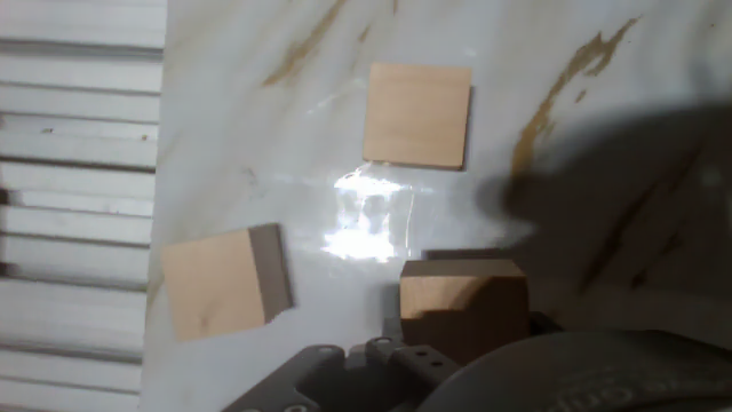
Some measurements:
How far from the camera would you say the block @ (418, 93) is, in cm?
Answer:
23.9
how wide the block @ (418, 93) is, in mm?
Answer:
46
